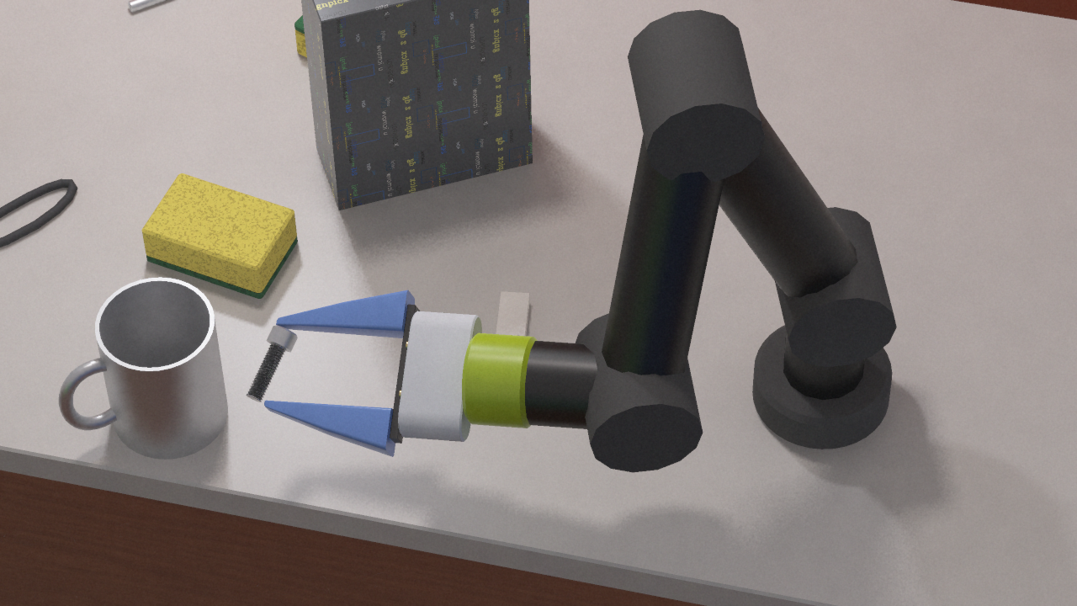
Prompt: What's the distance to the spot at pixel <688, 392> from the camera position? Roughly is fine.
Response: 202 cm.

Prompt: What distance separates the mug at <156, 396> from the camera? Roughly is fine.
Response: 213 cm.

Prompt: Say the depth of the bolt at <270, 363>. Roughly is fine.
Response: 210 cm.

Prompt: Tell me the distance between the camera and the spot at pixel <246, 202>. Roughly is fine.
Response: 229 cm.

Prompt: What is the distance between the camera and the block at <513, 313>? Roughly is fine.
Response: 225 cm.

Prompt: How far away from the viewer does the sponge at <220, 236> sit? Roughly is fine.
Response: 227 cm.

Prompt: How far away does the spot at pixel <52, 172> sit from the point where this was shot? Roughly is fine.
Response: 236 cm.

